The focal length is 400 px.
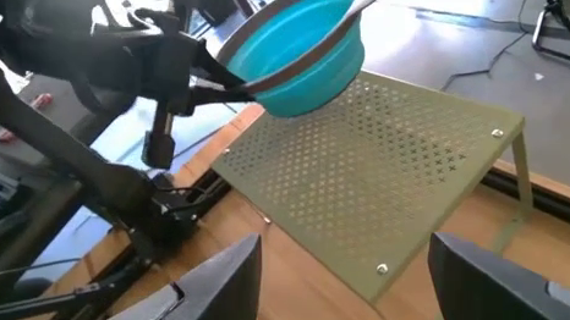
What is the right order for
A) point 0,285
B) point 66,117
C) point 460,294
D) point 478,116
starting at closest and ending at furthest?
1. point 460,294
2. point 478,116
3. point 0,285
4. point 66,117

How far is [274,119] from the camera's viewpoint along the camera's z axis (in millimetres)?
554

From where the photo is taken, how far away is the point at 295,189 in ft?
1.464

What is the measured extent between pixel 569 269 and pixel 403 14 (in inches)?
95.04

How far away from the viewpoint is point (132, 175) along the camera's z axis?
2.151 feet

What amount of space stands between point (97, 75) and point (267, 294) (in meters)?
0.365

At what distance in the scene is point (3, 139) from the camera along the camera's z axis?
109.9cm

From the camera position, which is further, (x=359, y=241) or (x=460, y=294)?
(x=359, y=241)

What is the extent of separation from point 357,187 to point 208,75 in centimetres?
18.8

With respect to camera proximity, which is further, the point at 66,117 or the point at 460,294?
the point at 66,117

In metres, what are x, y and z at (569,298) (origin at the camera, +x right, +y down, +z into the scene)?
(0.049, 0.024, 0.063)

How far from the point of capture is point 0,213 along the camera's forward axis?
0.957 m

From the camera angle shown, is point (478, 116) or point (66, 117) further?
point (66, 117)

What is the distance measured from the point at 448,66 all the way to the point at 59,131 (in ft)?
6.155

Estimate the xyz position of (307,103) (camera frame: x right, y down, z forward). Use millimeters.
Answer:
(25, -61, 427)

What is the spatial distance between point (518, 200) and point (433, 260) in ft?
1.456

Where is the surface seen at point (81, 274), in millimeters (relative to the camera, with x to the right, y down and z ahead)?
(-401, 227, 798)

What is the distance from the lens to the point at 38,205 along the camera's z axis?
3.078 ft

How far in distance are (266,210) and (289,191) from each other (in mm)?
34

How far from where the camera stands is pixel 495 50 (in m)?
1.906

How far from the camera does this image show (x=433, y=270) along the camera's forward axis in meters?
0.099

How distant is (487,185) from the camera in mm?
499

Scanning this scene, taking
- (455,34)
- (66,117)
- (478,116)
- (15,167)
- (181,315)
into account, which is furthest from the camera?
(455,34)
